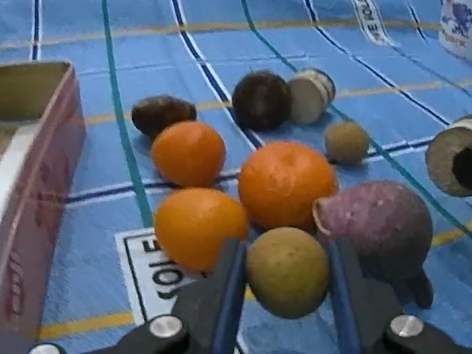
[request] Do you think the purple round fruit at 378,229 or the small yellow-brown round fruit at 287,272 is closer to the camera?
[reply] small yellow-brown round fruit
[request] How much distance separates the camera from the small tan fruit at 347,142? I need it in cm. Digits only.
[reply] 24.1
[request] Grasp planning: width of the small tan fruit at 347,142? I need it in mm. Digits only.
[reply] 29
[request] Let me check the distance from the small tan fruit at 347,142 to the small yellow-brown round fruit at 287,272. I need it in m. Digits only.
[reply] 0.143
